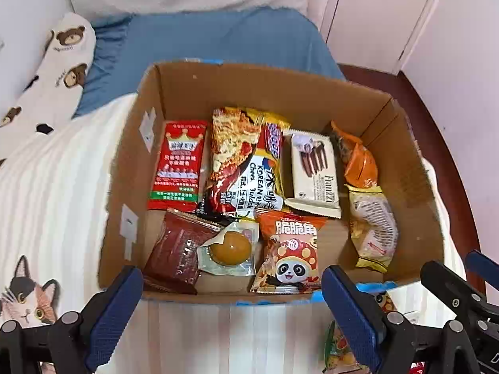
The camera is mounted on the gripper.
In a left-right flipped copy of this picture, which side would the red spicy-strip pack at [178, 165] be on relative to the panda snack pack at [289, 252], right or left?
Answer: Right
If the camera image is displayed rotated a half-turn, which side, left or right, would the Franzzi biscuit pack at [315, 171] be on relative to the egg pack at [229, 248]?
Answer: Left
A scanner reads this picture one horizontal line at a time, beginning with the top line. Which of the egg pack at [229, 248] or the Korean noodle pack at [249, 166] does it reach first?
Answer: The Korean noodle pack
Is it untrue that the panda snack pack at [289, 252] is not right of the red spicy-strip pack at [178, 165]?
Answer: Yes
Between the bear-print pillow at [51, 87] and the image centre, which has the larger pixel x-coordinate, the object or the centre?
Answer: The centre
